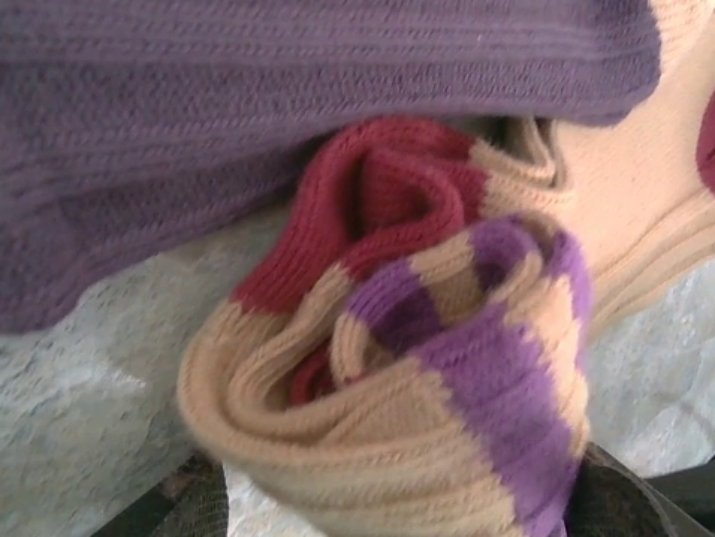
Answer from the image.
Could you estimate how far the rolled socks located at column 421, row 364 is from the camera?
2.8 in
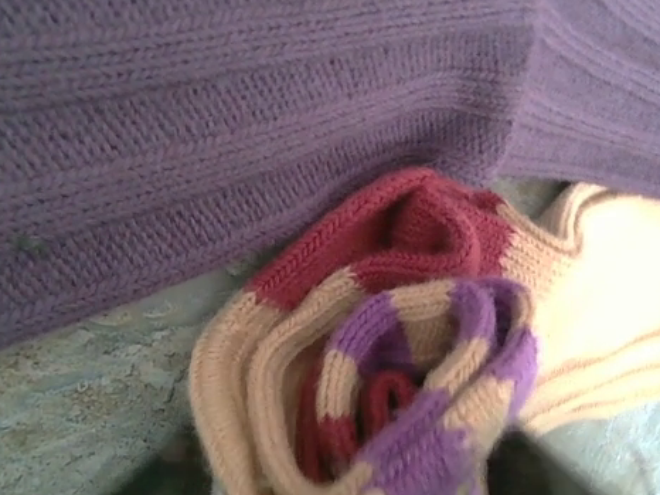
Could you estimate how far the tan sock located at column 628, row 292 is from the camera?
6.2 in
